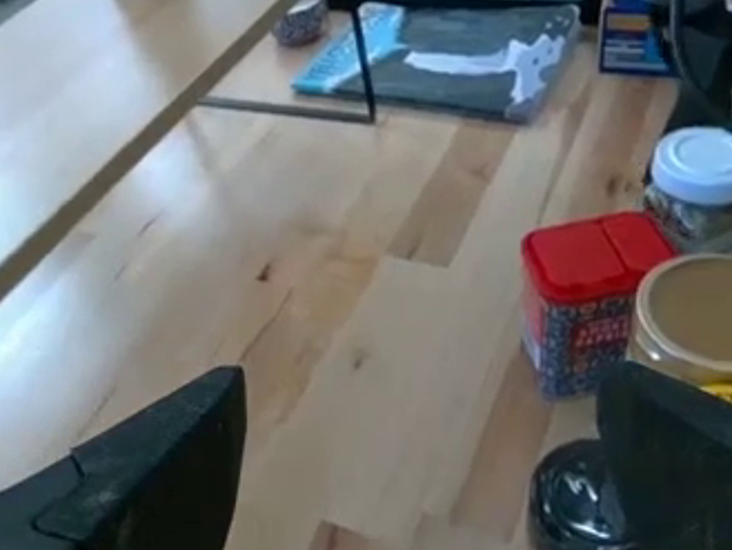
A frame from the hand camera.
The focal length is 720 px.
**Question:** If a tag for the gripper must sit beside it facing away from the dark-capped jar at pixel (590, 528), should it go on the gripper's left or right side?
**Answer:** left

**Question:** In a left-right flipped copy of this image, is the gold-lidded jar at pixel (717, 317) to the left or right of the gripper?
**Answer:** left

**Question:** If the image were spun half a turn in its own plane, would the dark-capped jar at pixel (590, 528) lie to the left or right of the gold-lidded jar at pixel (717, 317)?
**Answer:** right

